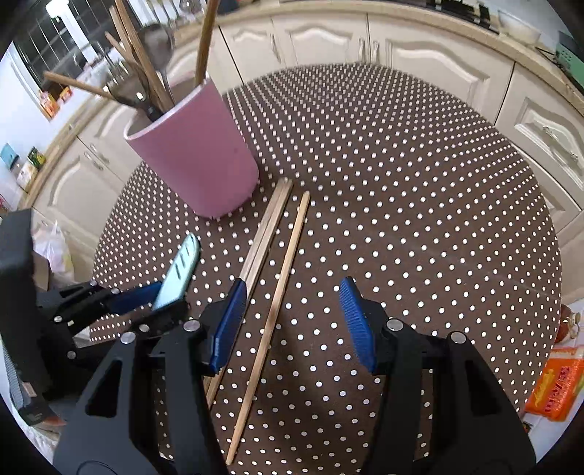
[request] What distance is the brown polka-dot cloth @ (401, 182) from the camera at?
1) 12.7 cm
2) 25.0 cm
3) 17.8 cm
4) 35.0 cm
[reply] 3
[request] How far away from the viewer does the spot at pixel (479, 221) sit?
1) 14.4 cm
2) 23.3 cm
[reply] 1
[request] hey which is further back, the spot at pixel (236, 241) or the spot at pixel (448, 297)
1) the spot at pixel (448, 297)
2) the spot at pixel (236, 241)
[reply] 2
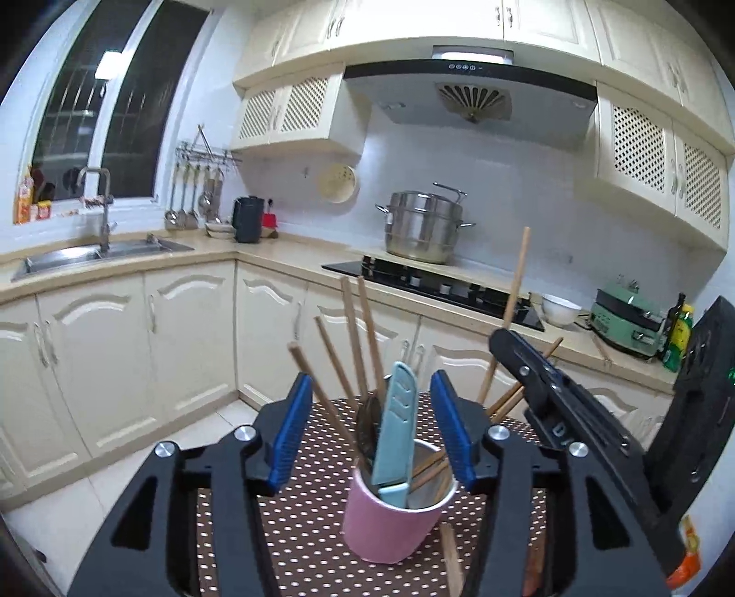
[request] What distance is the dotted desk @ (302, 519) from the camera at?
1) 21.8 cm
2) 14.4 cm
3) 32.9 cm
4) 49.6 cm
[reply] 1
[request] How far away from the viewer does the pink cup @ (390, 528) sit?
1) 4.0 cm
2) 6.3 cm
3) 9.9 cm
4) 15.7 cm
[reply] 4
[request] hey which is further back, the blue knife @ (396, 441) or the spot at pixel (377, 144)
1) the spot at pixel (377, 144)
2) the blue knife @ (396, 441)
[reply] 1
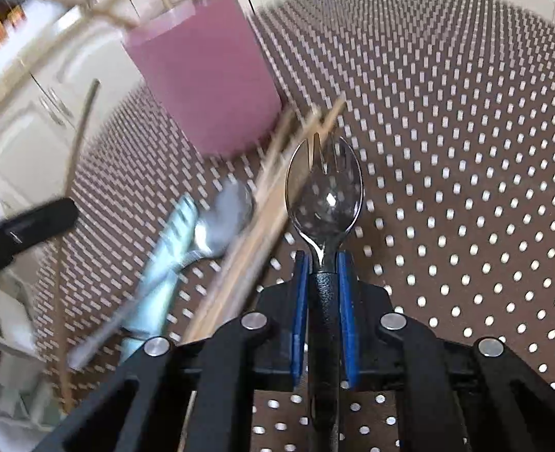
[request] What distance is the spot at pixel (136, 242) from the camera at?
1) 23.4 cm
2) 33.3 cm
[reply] 1
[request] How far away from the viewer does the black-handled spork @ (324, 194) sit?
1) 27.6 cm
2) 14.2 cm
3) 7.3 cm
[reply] 2
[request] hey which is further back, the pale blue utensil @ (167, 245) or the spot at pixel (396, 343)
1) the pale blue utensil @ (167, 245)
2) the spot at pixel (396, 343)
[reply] 1
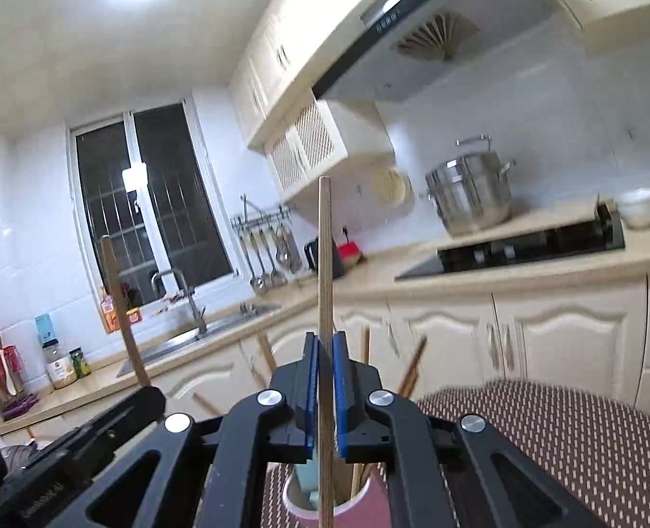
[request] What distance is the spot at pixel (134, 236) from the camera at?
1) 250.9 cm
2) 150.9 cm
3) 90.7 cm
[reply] 2
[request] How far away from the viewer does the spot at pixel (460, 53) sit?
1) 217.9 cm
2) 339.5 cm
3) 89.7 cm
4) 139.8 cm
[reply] 3
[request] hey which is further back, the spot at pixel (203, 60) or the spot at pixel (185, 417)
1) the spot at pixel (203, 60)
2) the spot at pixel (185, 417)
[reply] 1
